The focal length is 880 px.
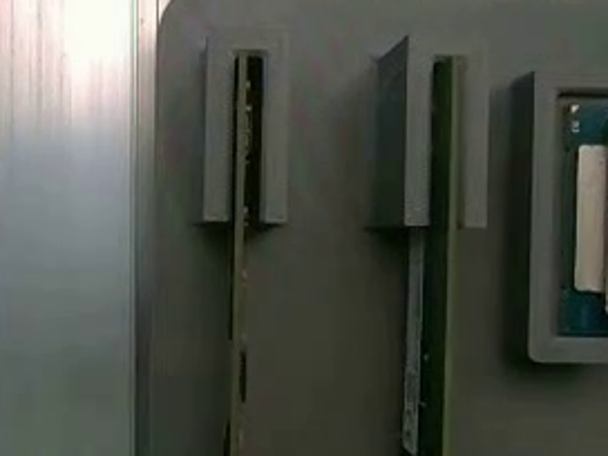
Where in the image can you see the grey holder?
[331,365]

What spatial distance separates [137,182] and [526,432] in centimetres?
9.6

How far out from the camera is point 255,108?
162 millimetres

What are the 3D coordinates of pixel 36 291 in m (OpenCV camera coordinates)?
(-0.056, 0.013, 0.181)

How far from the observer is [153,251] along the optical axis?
18.2cm

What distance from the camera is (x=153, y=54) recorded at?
186 mm

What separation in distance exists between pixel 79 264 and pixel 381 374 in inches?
2.63

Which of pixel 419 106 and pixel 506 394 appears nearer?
pixel 419 106

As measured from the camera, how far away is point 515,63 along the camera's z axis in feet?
0.622

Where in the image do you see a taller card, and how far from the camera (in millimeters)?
[430, 365], 169 millimeters

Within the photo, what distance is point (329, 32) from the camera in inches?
7.28

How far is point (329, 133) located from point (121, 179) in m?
0.045

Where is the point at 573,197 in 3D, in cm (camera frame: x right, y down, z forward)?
(5.2, -0.6, 18.0)

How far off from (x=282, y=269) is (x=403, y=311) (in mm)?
26

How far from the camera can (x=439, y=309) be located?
166 mm

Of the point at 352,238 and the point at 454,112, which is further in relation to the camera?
the point at 352,238

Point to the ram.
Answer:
(240, 280)

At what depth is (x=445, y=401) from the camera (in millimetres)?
162

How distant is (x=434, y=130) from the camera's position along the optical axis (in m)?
0.166

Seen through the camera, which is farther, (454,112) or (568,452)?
(568,452)
